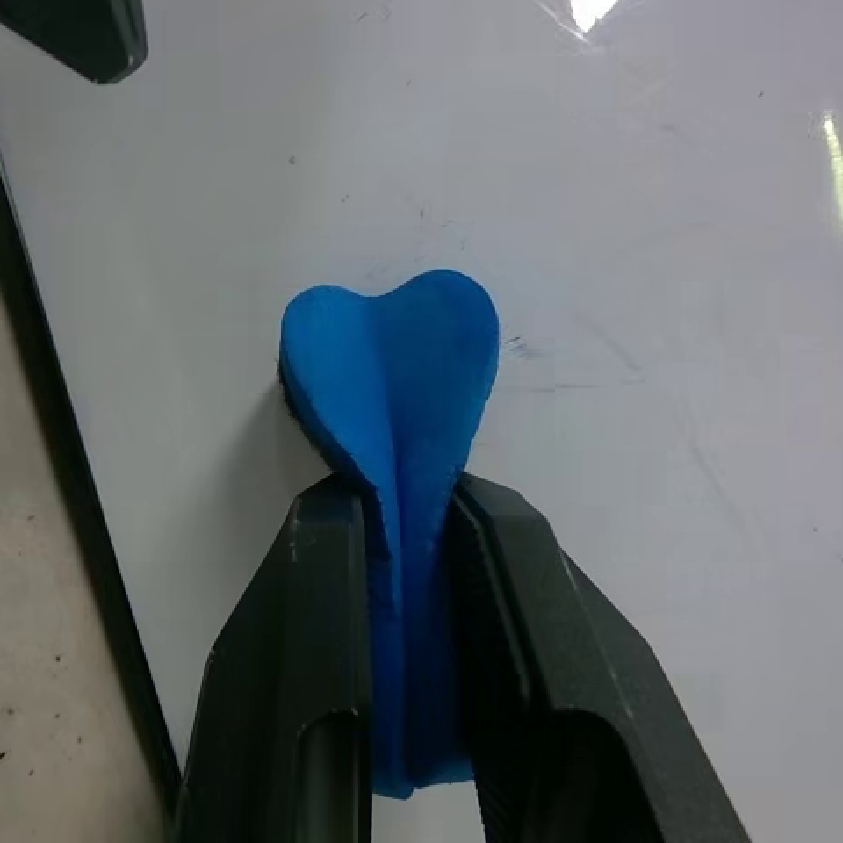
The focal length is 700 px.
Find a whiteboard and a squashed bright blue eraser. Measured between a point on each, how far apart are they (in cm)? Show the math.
Whiteboard: pixel (655, 174), depth: about 11.9 cm
Squashed bright blue eraser: pixel (387, 376), depth: about 10.2 cm
Offset across the image: about 6.0 cm
Depth offset = 11.9 - 10.2 = 1.7 cm
Total distance = sqrt(offset across the image^2 + depth offset^2) = sqrt(6.0^2 + 1.7^2) = 6.2 cm
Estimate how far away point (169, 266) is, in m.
0.131
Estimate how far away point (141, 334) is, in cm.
13.1
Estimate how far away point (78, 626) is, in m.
0.129
